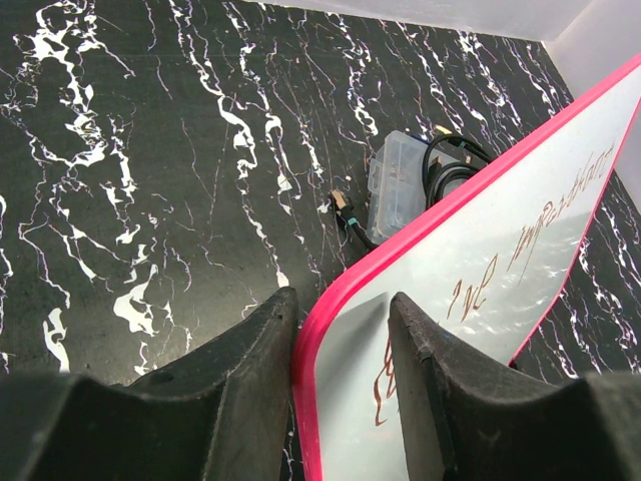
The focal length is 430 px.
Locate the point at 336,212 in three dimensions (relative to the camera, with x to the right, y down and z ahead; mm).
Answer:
(17, -29, 461)

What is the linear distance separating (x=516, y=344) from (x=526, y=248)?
18.1 centimetres

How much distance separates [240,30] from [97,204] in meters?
0.275

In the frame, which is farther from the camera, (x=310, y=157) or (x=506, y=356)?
(x=310, y=157)

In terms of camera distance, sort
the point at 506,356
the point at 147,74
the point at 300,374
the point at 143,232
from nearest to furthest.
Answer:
the point at 300,374 → the point at 143,232 → the point at 506,356 → the point at 147,74

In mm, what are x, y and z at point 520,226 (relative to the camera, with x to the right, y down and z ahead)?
(115, -8, 241)

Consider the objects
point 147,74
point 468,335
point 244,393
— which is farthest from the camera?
point 147,74

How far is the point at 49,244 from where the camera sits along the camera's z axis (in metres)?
0.337

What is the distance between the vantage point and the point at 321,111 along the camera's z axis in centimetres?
51.2

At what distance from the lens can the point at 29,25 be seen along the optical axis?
1.322 ft

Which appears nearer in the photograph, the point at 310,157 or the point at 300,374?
the point at 300,374

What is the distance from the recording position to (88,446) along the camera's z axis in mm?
37

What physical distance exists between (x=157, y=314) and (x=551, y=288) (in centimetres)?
36.1

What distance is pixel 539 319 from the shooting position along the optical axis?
0.450 metres

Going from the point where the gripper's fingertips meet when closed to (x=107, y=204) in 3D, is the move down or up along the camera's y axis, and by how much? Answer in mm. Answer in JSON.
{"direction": "up", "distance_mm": 48}

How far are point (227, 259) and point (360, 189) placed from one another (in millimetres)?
177

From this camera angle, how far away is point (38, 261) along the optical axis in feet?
1.080

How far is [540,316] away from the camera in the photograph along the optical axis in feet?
1.465

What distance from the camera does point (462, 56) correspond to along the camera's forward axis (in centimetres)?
70.0

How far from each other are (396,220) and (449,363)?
372 mm

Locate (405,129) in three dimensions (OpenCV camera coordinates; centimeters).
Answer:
(11.2, -14.5, 56.4)

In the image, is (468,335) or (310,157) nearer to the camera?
(468,335)

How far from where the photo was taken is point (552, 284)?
409 mm

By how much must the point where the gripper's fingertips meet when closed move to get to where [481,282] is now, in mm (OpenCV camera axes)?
(79, 3, 78)

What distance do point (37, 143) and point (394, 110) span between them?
1.303 feet

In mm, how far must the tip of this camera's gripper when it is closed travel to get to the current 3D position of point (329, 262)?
284

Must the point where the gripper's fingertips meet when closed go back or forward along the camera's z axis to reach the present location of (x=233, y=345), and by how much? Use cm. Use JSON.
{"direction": "back", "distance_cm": 5.6}
